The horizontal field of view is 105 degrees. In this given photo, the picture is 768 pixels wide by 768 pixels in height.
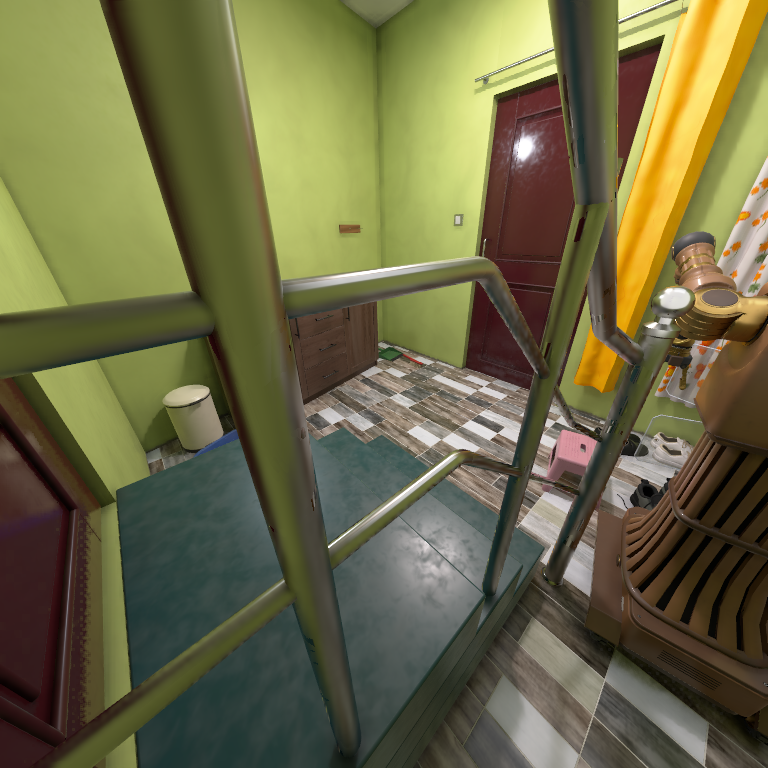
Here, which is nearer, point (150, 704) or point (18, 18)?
point (150, 704)

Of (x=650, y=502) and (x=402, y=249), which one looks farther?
(x=402, y=249)

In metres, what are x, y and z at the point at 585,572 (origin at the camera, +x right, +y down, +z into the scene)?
(0.810, 0.758, 1.165)

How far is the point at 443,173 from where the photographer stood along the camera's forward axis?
92.77 inches

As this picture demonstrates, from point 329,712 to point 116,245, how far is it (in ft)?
6.77

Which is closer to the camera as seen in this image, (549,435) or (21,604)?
(21,604)

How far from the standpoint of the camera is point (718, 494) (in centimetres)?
76.4

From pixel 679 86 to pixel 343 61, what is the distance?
7.237 ft

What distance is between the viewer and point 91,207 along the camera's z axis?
4.560ft

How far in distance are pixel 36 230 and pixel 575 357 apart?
9.985 feet

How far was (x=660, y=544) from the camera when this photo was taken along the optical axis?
2.907 feet

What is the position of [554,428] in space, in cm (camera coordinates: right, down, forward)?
(117.6, 30.7, 200.0)

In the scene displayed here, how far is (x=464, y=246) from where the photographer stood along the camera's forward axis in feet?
7.96

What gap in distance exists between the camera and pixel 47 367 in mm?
98

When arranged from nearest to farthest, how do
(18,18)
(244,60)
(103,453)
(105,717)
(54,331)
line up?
(54,331), (105,717), (103,453), (18,18), (244,60)

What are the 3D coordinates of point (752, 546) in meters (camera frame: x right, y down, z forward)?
(0.936, 0.413, 0.736)

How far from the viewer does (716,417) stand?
27.37 inches

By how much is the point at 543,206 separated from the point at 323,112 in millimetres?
1786

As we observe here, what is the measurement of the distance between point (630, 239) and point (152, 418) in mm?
2995

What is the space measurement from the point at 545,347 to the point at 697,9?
1.97 metres

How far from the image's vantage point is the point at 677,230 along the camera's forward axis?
1513mm

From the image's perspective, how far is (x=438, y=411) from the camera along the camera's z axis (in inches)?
87.22

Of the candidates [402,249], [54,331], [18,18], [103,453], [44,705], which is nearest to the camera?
[54,331]
